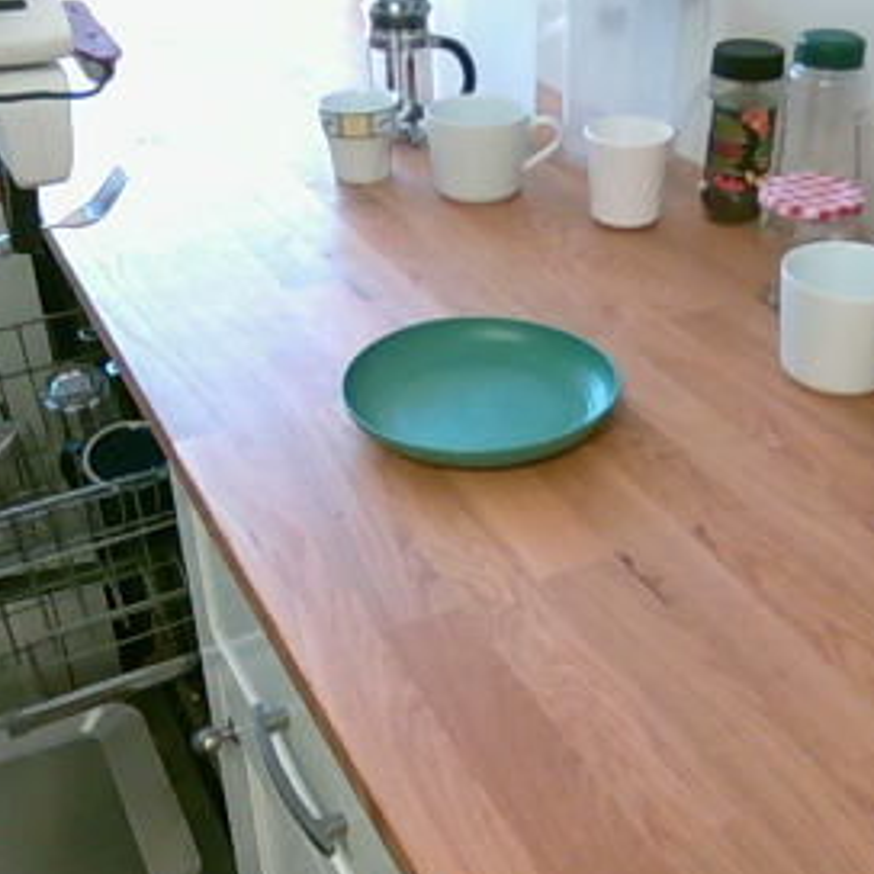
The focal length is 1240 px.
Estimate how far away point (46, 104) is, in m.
0.791
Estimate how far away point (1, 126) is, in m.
0.785
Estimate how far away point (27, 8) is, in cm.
78.7
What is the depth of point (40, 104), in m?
0.789
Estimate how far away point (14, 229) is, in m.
0.919
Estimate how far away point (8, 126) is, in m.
0.785
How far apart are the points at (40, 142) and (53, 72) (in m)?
0.045
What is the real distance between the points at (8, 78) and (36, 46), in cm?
2.8
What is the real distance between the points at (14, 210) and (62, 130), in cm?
13.0
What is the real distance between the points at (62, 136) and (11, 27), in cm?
7.1
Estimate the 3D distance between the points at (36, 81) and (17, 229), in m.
0.164
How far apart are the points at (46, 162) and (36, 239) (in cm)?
14.0
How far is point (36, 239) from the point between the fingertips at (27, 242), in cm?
1.3
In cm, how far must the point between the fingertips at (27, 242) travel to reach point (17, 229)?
2.3
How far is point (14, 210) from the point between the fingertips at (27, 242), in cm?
4.0
